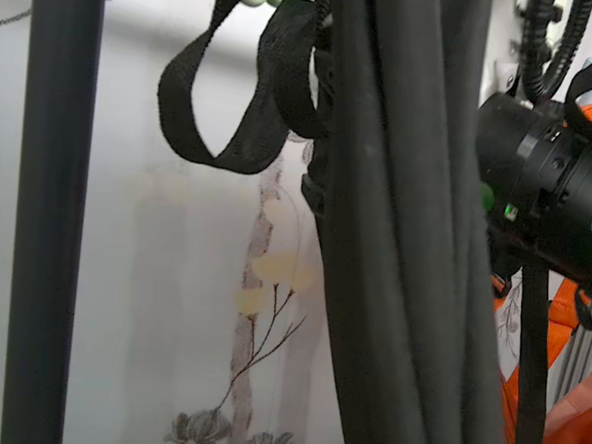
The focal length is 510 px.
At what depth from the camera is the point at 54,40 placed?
0.714ft

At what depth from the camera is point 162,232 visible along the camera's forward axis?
691 mm

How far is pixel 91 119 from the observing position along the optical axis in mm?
233

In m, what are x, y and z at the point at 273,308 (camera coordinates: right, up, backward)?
(-0.023, -0.116, -0.762)

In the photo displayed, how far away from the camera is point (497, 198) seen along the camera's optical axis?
0.205 metres

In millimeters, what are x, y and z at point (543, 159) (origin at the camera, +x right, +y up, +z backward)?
(102, 25, -193)

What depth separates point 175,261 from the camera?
705mm

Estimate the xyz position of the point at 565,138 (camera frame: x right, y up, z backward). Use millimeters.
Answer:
(113, 34, -195)

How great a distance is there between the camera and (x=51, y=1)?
215 mm

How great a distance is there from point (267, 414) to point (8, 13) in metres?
0.525

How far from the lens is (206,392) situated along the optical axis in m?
0.767

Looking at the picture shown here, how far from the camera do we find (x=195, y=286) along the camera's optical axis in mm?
721

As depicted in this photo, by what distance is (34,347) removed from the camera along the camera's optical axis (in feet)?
0.804
